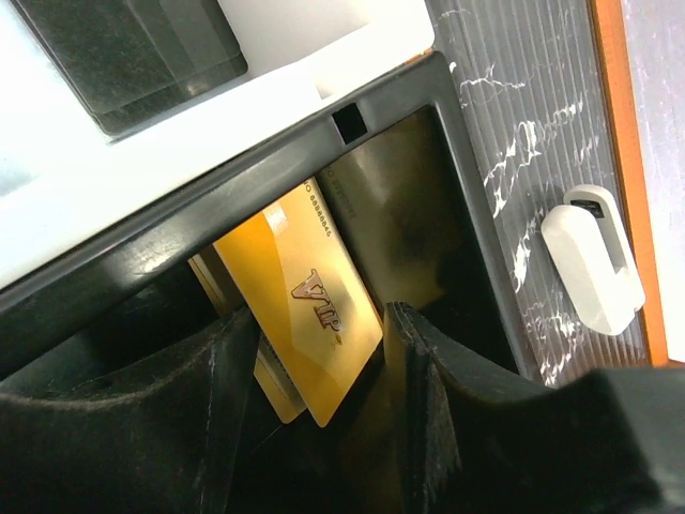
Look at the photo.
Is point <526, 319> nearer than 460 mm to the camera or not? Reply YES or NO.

YES

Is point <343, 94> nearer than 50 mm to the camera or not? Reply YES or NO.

NO

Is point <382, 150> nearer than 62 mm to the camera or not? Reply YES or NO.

NO

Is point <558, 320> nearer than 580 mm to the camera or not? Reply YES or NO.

YES

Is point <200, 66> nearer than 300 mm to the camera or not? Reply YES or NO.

YES

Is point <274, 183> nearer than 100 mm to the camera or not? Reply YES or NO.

YES

